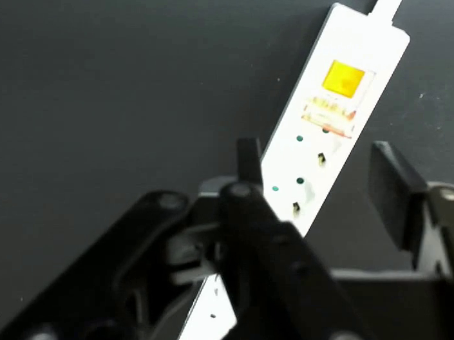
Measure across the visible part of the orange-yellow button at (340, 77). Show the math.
Real span ≈ 2.0 cm
Edge pixels: (328, 72), (357, 86)
Span in the image = √((357 − 328)² + (86 − 72)²) = 32 px
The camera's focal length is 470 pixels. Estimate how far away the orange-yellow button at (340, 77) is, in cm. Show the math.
Distance from the camera = focal length × real span / span in the image = 470 × 2.0 / 32 = 29.4 cm
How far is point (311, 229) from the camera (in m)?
0.38
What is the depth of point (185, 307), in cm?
41.1
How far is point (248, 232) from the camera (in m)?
0.10
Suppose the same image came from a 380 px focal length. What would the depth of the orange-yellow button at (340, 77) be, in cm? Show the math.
Distance from the camera = focal length × real span / span in the image = 380 × 2.0 / 32 = 23.8 cm
